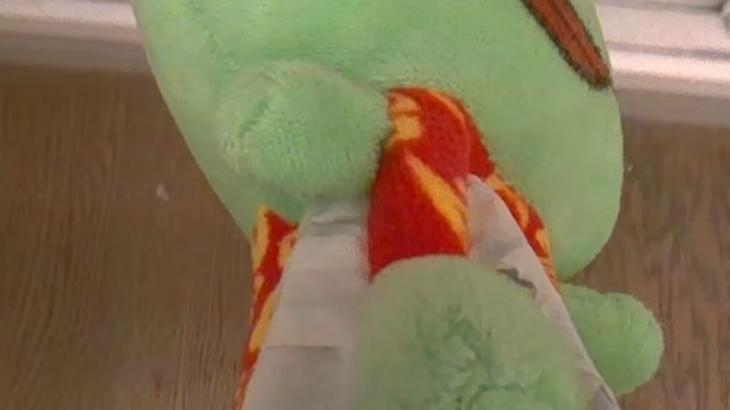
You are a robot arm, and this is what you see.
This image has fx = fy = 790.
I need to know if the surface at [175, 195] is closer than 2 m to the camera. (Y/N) Y
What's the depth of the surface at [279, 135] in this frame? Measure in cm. About 11.2 cm from the camera.
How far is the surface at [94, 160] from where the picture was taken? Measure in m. 0.665 m, roughly.
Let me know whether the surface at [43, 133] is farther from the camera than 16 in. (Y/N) Y
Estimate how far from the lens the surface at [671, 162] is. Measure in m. The camera is 0.702 m from the surface at [671, 162].
